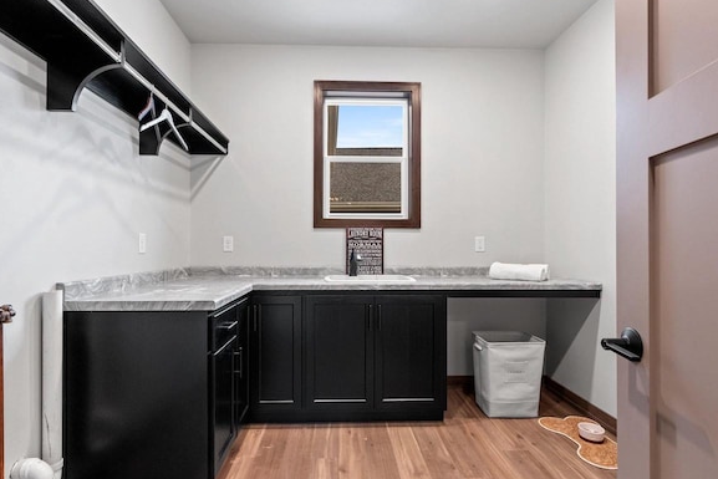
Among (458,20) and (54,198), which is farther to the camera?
(458,20)

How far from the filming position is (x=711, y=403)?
697mm

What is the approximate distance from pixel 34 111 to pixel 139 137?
828 millimetres

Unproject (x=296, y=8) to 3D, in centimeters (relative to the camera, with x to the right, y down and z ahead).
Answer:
(-42, -154, 285)

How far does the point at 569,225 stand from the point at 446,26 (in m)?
1.69

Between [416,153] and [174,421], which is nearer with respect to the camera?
[174,421]

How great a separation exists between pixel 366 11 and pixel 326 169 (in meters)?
1.15

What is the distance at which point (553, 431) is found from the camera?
2.60 meters

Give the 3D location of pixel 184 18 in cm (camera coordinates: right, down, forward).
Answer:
(-121, -153, 295)

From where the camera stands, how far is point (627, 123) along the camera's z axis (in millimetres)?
940

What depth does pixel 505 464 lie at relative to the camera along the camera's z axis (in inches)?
86.2

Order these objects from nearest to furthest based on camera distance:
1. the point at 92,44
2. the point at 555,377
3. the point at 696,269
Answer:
the point at 696,269 → the point at 92,44 → the point at 555,377

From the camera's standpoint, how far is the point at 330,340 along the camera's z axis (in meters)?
2.66

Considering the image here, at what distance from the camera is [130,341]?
171 centimetres

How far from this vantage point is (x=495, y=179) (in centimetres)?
345

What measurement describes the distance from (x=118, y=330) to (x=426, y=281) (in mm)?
1840

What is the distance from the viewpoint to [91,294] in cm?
187

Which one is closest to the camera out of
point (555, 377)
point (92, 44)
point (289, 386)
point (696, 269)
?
point (696, 269)

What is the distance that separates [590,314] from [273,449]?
2.20 meters

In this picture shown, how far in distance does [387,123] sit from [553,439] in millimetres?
2521

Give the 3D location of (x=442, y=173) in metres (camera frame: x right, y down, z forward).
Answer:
(0.66, -0.52, 3.42)

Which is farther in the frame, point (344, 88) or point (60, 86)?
point (344, 88)

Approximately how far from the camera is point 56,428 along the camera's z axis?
163cm
